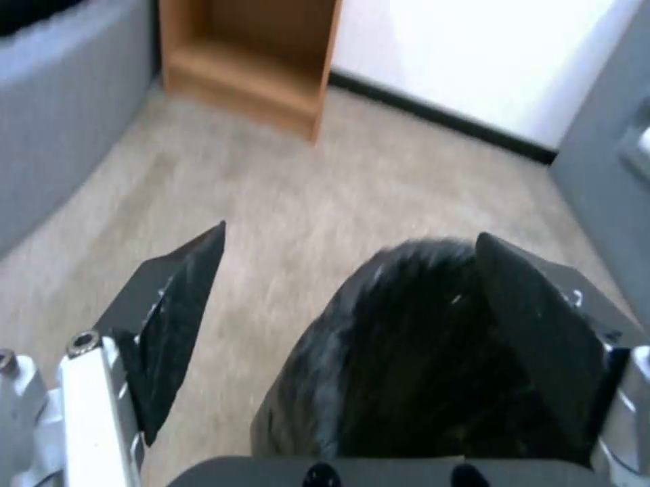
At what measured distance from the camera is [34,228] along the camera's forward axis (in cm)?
50.2

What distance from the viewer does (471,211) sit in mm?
863

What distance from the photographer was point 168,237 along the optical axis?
56.3 centimetres

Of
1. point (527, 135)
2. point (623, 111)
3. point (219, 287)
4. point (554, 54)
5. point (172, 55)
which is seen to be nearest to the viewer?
point (219, 287)

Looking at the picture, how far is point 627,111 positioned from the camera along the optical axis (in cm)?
86.9

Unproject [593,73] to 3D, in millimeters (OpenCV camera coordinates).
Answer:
(831, -396, 1022)

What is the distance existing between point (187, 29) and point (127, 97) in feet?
0.827

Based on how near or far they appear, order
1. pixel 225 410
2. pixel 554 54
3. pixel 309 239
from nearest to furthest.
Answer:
pixel 225 410, pixel 309 239, pixel 554 54

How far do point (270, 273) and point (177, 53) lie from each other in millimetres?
540

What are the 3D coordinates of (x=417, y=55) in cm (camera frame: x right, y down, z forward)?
(28.8, -44.1, 103.6)

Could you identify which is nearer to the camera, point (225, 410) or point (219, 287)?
point (225, 410)

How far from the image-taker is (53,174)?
1.694ft

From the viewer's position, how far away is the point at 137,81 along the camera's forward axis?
73.1 cm

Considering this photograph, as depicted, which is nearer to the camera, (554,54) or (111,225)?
(111,225)

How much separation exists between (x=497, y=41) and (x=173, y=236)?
1.003m

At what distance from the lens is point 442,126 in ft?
3.714

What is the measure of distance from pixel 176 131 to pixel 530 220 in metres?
0.931

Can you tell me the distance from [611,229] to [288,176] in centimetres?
83.8

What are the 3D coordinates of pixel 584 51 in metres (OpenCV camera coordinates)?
(0.783, -0.436, 0.995)

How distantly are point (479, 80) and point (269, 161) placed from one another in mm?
732

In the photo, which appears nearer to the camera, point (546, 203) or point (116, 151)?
point (116, 151)

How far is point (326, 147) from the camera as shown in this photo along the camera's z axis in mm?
862

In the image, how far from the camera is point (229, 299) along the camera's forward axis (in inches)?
20.50
